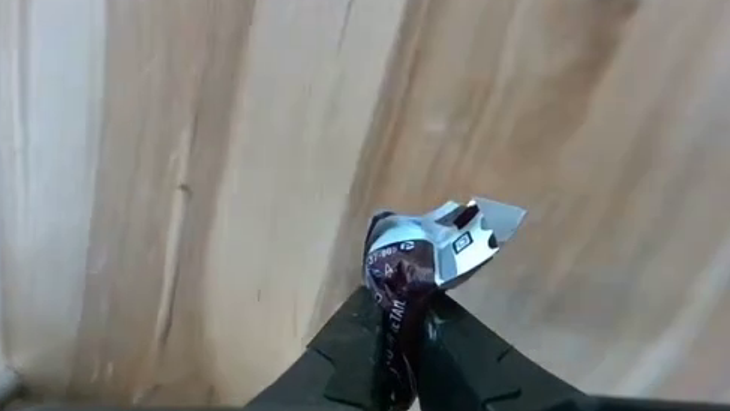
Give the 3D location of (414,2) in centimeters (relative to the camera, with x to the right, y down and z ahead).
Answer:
(1.0, -4.3, 10.5)

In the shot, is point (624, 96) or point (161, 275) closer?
point (624, 96)

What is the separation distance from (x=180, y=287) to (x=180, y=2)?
7.6 cm

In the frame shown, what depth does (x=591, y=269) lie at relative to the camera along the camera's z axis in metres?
0.117

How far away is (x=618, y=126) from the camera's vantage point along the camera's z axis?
10.7 cm

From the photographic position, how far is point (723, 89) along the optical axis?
0.100 meters

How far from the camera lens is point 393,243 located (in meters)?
0.098

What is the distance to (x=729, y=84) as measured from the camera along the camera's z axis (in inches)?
3.93

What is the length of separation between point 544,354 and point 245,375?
0.086 meters

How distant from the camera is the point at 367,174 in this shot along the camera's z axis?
0.119 metres

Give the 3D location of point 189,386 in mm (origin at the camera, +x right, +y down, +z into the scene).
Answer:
(-56, 57, 149)

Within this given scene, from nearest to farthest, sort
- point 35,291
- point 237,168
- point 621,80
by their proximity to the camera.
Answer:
1. point 621,80
2. point 237,168
3. point 35,291

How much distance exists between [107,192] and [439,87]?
9.4 cm

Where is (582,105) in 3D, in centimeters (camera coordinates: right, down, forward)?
(4.7, -2.1, 10.7)

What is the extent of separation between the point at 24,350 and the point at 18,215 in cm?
5.1

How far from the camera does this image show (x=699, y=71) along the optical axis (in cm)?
10.0

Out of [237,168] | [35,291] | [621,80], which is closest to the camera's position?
[621,80]

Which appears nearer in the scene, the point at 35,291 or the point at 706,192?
the point at 706,192

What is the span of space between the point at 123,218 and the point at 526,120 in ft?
0.358

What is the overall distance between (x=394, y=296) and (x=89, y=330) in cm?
11.1

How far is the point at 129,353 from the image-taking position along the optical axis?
0.150m

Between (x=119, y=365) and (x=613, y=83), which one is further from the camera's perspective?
(x=119, y=365)

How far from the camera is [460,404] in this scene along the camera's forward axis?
2.80 inches
